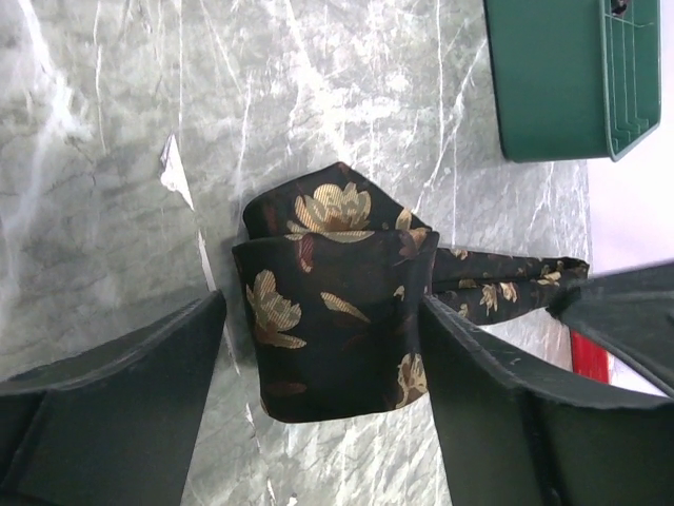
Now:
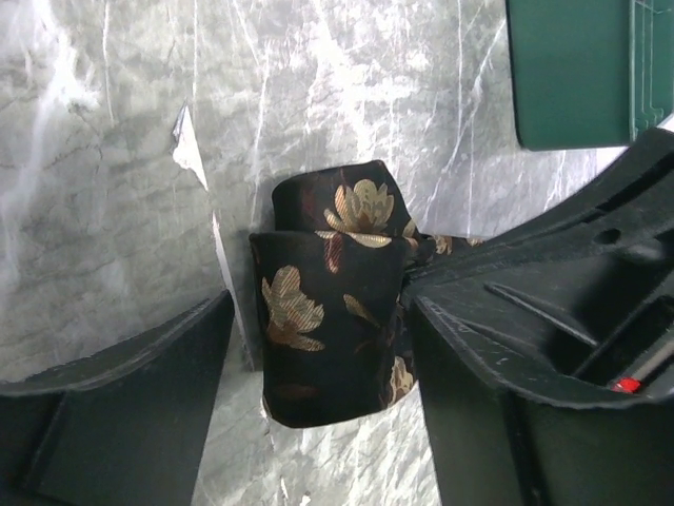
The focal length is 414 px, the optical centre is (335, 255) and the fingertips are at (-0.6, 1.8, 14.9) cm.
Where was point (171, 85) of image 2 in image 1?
[158, 116]
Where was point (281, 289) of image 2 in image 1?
[261, 292]
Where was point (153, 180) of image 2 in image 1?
[142, 202]
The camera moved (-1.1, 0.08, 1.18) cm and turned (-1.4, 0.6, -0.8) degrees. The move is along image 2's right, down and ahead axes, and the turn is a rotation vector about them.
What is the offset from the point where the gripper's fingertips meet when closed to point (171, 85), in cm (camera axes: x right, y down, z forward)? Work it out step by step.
Same point in image 1: (158, 116)
Lens distortion: small
With the camera's turn undone = (158, 116) rotated by (1.4, -0.6, 0.8) degrees = (153, 101)
Disparity in x = 153 - 171 = -18 px
Pixels from centre = 153 - 335 = -182 px
Depth = (focal length × move right - pixels from centre × move ahead) / disparity = (414 × (-1.1) - (-182) × 1.18) / (-18) = (-455.4 - (-214.76)) / (-18) = -240.64 / (-18) = 13.4 cm
Right of the camera = (x - centre x) × depth / focal length = (171 - 335) × 13.4 / 414 = -5.3 cm
Down from the camera = (y - centre y) × depth / focal length = (85 - 255) × 13.4 / 414 = -5.5 cm
Offset = (right, down, depth) - fingertips = (-5.3, -5.5, 13.4) - (-0.6, 1.8, 14.9) = (-4.7, -7.3, -1.5) cm
Between the fingers? no
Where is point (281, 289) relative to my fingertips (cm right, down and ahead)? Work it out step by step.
Same point in image 1: (261, 292)
Lens distortion: small
With the camera's turn undone = (261, 292) rotated by (1.4, -0.6, 0.8) degrees = (256, 281)
Disparity in x = 256 - 281 = -25 px
Pixels from centre = 256 - 335 = -79 px
Depth = (focal length × move right - pixels from centre × move ahead) / disparity = (414 × (-1.1) - (-79) × 1.18) / (-25) = (-455.4 - (-93.22)) / (-25) = -362.18 / (-25) = 14.5 cm
Right of the camera = (x - centre x) × depth / focal length = (281 - 335) × 14.5 / 414 = -1.9 cm
Down from the camera = (y - centre y) × depth / focal length = (289 - 255) × 14.5 / 414 = 1.2 cm
Offset = (right, down, depth) - fingertips = (-1.9, 1.2, 14.5) - (-0.6, 1.8, 14.9) = (-1.3, -0.6, -0.4) cm
Between the fingers? yes
